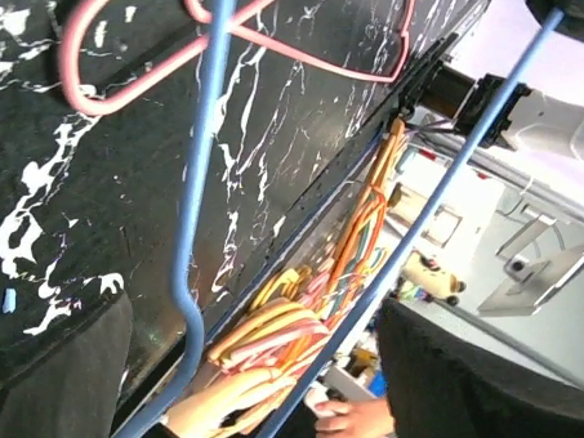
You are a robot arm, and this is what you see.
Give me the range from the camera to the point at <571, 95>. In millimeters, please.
~923mm
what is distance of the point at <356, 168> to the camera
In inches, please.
~24.6in
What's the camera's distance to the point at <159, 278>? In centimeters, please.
~26.4cm
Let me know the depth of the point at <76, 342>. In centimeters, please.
~10.3cm
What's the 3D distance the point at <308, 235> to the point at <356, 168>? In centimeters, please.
~10.2cm
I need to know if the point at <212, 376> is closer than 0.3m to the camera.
no
